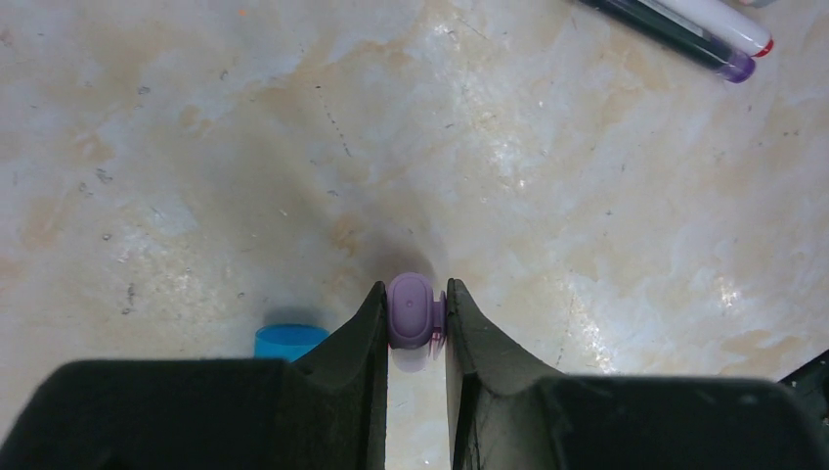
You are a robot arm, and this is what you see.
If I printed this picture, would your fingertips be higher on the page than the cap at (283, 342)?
yes

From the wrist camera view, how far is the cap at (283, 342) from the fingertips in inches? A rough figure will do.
2

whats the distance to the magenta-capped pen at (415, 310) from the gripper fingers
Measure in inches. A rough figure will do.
1

